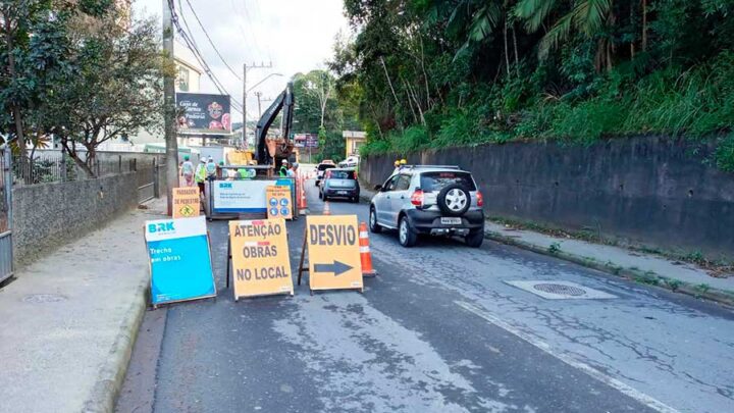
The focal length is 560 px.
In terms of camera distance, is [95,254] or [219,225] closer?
[95,254]

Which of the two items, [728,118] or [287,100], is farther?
[287,100]

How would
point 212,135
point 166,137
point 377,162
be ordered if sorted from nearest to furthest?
point 166,137
point 377,162
point 212,135

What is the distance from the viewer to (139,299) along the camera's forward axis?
699 centimetres

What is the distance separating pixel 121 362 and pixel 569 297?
19.3 feet

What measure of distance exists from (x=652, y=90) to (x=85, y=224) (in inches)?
493

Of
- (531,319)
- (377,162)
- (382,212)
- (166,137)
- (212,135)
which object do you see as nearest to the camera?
(531,319)

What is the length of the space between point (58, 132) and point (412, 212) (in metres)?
8.45

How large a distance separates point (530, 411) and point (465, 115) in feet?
59.0

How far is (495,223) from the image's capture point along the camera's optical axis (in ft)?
55.9

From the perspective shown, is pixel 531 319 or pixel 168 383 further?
pixel 531 319

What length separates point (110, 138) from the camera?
50.8 feet

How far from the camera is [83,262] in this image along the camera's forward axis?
915 centimetres

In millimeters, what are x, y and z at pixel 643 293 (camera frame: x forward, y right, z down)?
(8555, 4195, 1313)

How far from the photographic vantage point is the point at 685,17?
11109 mm

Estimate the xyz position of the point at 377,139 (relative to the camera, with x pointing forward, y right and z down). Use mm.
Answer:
(37469, 711, -4466)

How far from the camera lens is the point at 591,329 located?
20.9 ft

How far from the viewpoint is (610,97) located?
13.5 meters

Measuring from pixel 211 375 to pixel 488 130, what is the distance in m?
15.9

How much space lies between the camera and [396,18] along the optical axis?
24.5 metres

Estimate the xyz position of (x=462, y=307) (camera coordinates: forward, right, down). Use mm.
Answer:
(7207, 1217, 1289)

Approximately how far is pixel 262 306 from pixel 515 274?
4505 mm

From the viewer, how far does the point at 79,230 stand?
1149 centimetres
